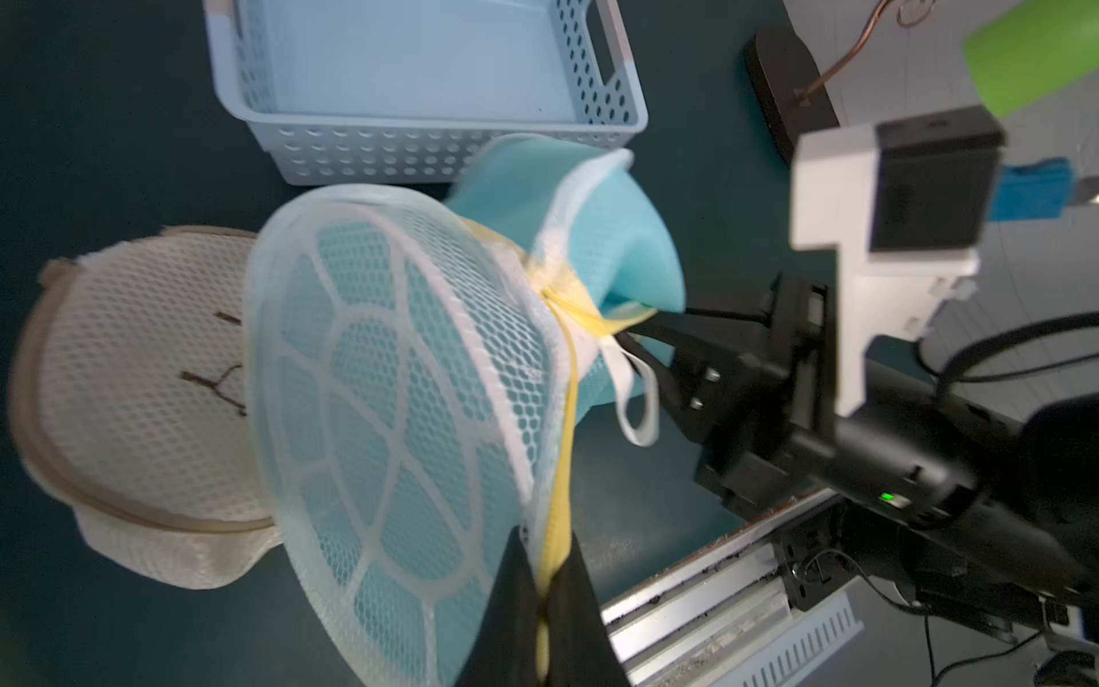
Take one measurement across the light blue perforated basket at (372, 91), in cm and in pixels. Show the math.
Actual span ≈ 29.3 cm
Opposite edges: (217, 92), (641, 92)
Apparent span = 641 − 217 = 424 px
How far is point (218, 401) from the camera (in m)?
0.196
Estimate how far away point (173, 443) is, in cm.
17.4
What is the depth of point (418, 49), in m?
0.351
